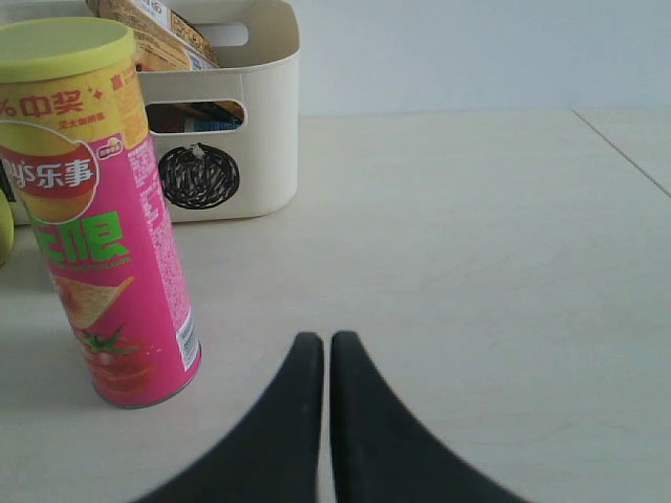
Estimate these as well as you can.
which of the point at (x=434, y=101) and the point at (x=524, y=244) does the camera see from farther away
Answer: The point at (x=434, y=101).
Need the farther of the point at (x=632, y=349) and the point at (x=221, y=255) from the camera.
Answer: The point at (x=221, y=255).
How far from the camera would you say the point at (x=413, y=26) is, in mm?
Answer: 602 mm.
More than 200 mm between the camera and the point at (x=454, y=332)? Answer yes or no.
Answer: Yes.
Can you tell how far the point at (x=659, y=194) is from the camera, in mm?
Answer: 483 mm.
What's the as-the-crow-flies distance from the point at (x=524, y=244) to the point at (x=434, y=101), in mm?
Answer: 293 mm.
How distant is the point at (x=659, y=194) from the point at (x=632, y=349), in mm?
Answer: 222 mm.
